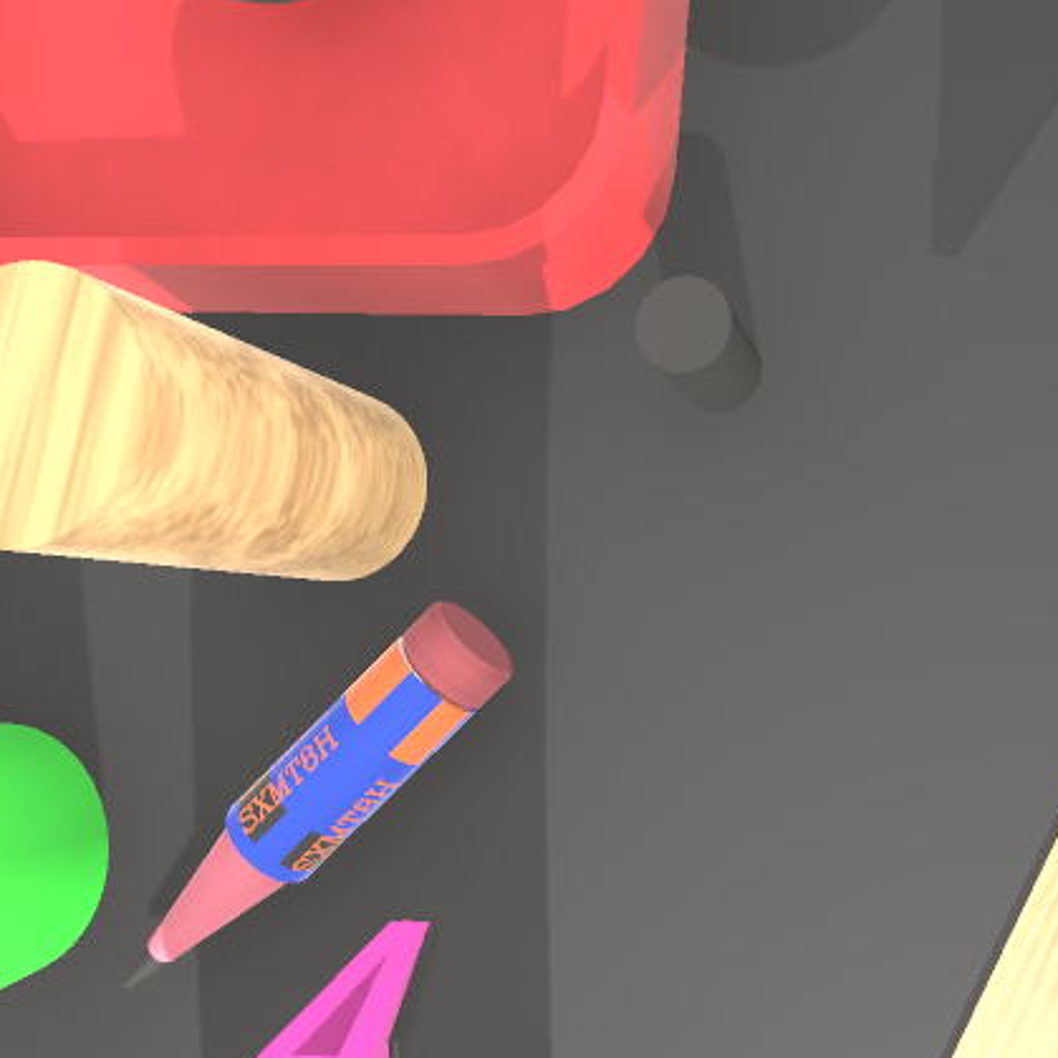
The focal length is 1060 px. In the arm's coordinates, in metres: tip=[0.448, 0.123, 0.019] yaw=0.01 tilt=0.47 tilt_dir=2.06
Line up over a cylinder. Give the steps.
Cylinder: pixel (145, 438)
Spot straight below the gripper: (848, 804)
Error right in the picture: about -0.081 m
Error up in the picture: about 0.050 m
Picture right, in the arm's axes = (cos(yaw), sin(yaw)) = (cos(0.01), sin(0.01)) = (1.000, 0.010)
Picture up, in the arm's axes = (-sin(yaw), cos(yaw)) = (-0.010, 1.000)
Move = error right * picture right + error up * picture up = -0.081 * (1.000, 0.010) + 0.050 * (-0.010, 1.000) = (-0.082, 0.049) m
Goal = tip + move = (0.448, 0.123) + (-0.082, 0.049) = (0.366, 0.172) m
Distance to move = sqrt((-0.082)^2 + 0.049^2) = 0.096 m
Lined up before the move (within 0.02 m)? 0.096 >= 0.02, so no
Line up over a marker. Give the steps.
Marker: pixel (337, 773)
Spot straight below the gripper: (848, 804)
Error right in the picture: about -0.086 m
Error up in the picture: about 0.002 m
Picture right, in the arm's axes = (cos(yaw), sin(yaw)) = (cos(0.01), sin(0.01)) = (1.000, 0.010)
Picture up, in the arm's axes = (-sin(yaw), cos(yaw)) = (-0.010, 1.000)
Move = error right * picture right + error up * picture up = -0.086 * (1.000, 0.010) + 0.002 * (-0.010, 1.000) = (-0.086, 0.001) m
Goal = tip + move = (0.448, 0.123) + (-0.086, 0.001) = (0.362, 0.124) m
Distance to move = sqrt((-0.086)^2 + 0.001^2) = 0.086 m
Lined up before the move (within 0.02 m)? 0.086 >= 0.02, so no
